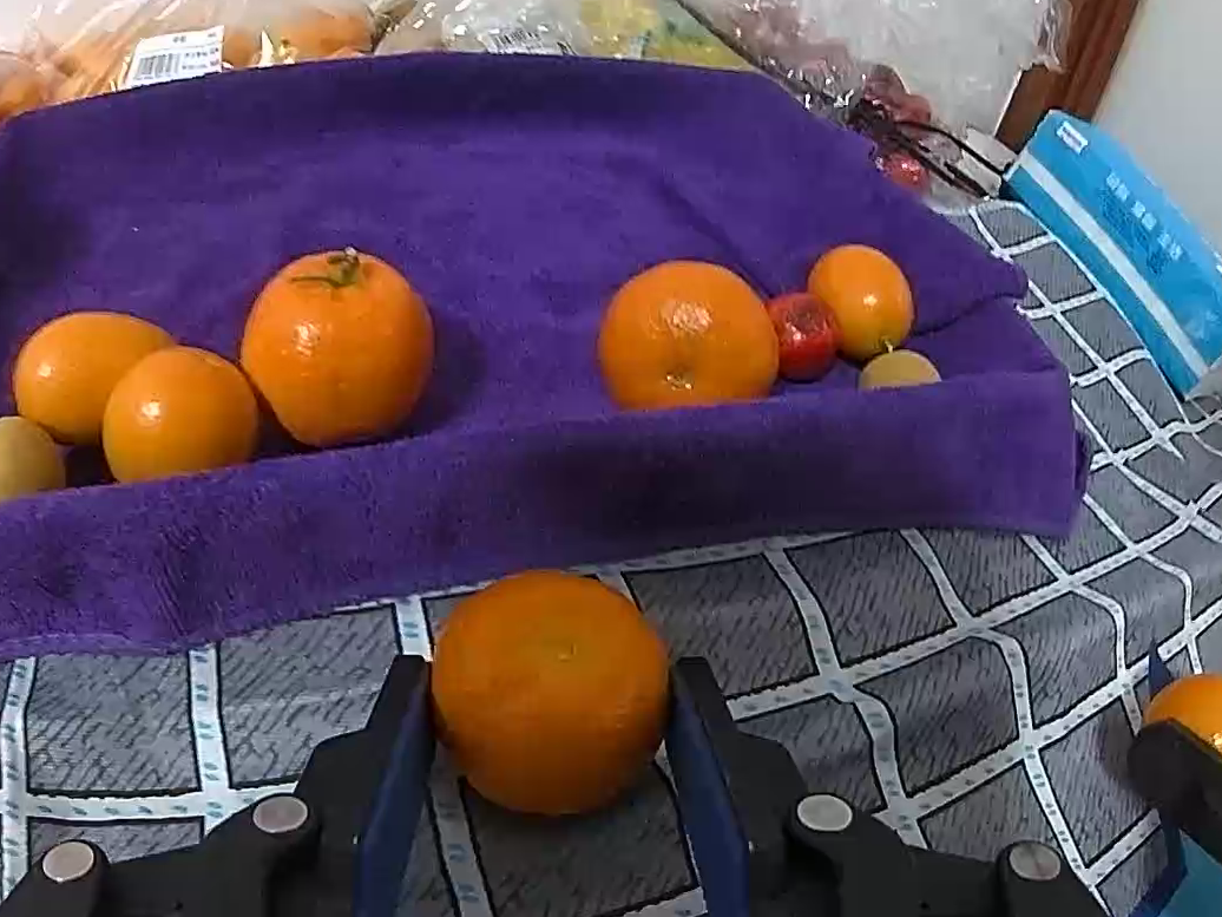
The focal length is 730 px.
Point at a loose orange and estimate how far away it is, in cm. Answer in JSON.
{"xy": [549, 690], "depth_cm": 10.5}
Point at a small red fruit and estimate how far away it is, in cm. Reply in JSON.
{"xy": [801, 335], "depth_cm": 18.7}
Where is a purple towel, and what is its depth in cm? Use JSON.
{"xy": [442, 192], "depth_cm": 23.9}
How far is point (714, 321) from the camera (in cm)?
15.4
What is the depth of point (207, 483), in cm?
11.3
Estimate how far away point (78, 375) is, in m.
0.133
